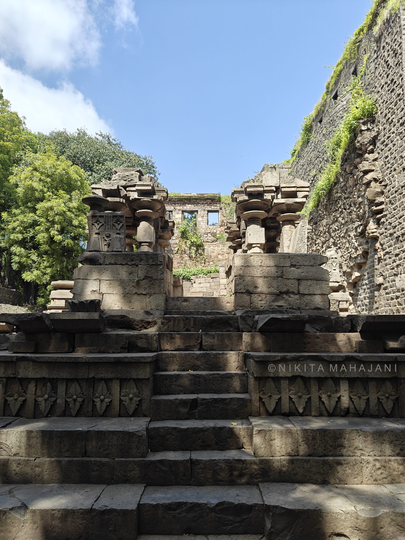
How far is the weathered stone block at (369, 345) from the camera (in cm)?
441.6
